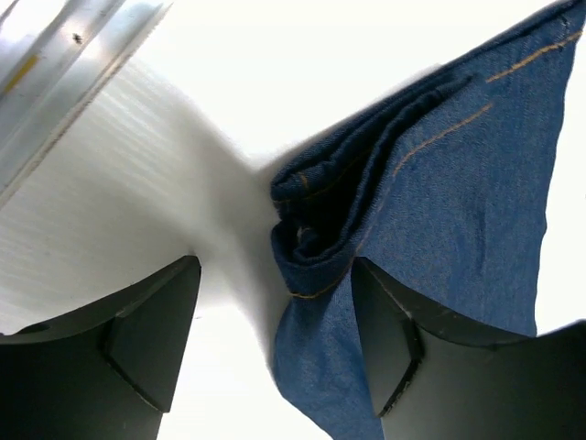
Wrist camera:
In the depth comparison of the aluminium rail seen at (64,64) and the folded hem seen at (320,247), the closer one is the aluminium rail.
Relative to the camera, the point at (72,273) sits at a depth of 13.2 cm.
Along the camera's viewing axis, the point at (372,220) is 15.2 cm out.
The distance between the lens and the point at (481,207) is 19.7 cm.
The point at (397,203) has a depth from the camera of 16.3 cm.
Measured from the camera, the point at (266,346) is 19.6 cm away.
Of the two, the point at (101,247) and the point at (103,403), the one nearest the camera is the point at (103,403).
